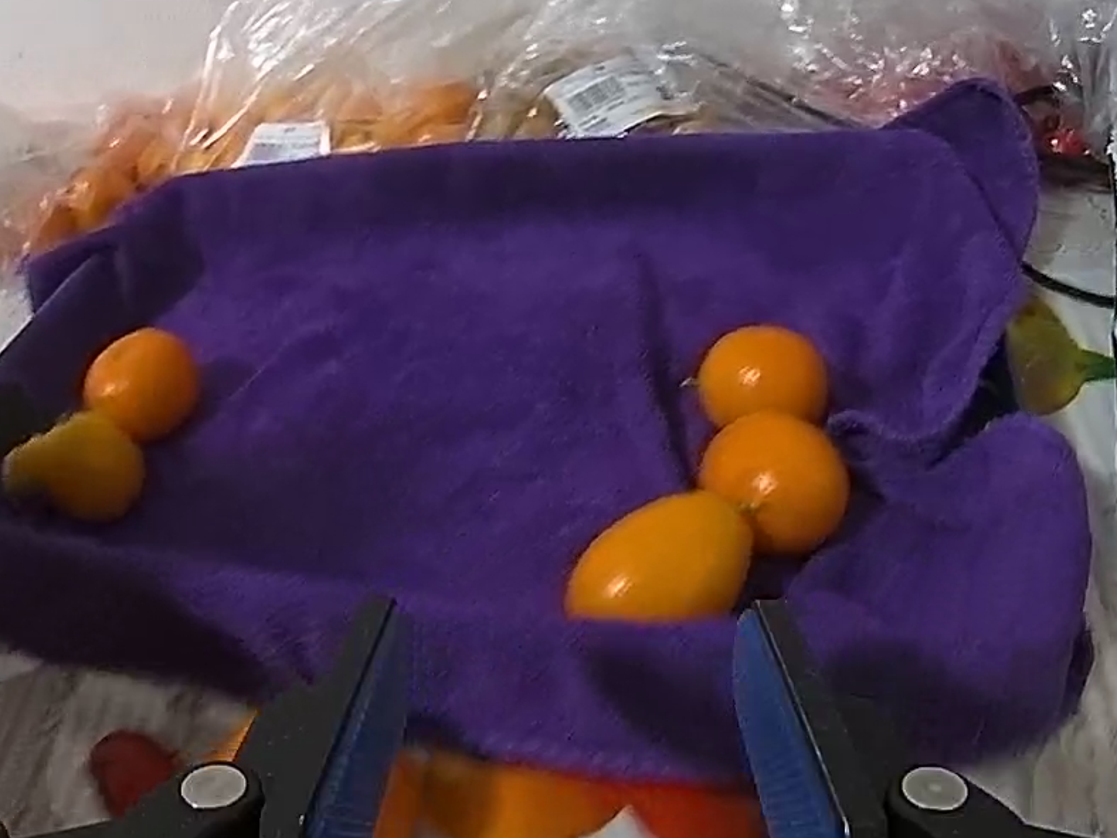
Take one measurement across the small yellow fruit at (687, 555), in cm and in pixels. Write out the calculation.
Actual span: about 3.5 cm
Edge pixels: (581, 555), (750, 555)
Apparent span = 750 - 581 = 169 px
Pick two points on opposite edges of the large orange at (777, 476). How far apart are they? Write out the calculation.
Actual span: about 3.4 cm
Edge pixels: (729, 424), (830, 534)
Apparent span = sqrt((830 - 729)^2 + (534 - 424)^2) = 149 px
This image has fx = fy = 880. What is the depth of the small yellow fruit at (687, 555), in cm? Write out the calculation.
Depth = focal length * actual span / apparent span = 880 * 3.5 / 169 = 18.2 cm
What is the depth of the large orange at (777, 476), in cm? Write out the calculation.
Depth = focal length * actual span / apparent span = 880 * 3.4 / 149 = 20.1 cm
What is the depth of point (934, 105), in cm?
28.9
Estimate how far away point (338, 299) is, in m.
0.32
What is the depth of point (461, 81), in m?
0.39
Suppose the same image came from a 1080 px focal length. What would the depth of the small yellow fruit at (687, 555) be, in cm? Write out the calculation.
Depth = focal length * actual span / apparent span = 1080 * 3.5 / 169 = 22.4 cm
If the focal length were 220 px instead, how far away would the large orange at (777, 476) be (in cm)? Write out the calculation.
Depth = focal length * actual span / apparent span = 220 * 3.4 / 149 = 5.0 cm
